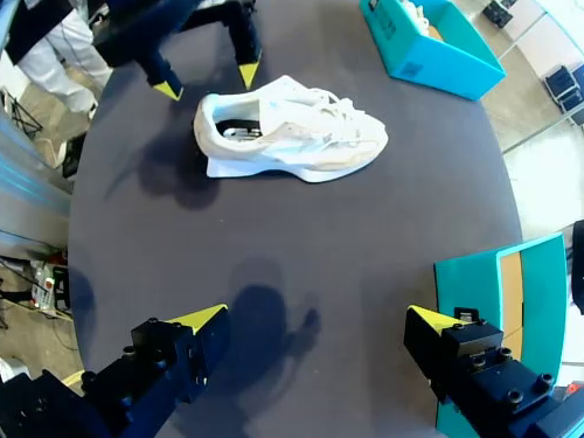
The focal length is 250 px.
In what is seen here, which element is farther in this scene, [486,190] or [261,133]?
[486,190]

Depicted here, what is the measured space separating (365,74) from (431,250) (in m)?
0.384

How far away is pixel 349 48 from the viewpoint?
1.507 feet

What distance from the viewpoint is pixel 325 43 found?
0.453m

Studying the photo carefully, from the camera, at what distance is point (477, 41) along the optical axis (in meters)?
0.403

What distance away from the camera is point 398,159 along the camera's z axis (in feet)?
1.324

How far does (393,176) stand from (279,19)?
0.479m

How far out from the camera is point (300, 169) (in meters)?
0.346

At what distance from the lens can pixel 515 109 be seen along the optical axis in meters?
1.723

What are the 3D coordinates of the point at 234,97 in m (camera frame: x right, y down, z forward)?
(-0.080, -0.161, 0.294)

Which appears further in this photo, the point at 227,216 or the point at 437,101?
the point at 437,101

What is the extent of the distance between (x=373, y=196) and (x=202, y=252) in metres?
0.276

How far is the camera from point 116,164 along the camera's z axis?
0.341 m

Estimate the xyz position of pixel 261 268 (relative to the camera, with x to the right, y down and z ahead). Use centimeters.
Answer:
(-4.4, 6.8, 33.7)

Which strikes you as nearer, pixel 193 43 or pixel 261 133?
pixel 261 133

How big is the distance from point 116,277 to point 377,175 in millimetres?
458

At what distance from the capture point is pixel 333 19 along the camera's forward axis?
48.5cm

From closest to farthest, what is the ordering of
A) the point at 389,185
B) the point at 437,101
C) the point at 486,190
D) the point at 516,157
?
the point at 389,185 → the point at 486,190 → the point at 437,101 → the point at 516,157

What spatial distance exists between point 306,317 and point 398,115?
411 millimetres

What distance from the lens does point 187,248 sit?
13.01 inches

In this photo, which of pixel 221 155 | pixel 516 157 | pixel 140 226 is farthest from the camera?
pixel 516 157

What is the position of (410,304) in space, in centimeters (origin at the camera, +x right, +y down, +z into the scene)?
(19.0, 14.0, 34.9)

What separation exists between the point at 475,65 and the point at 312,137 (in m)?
0.464
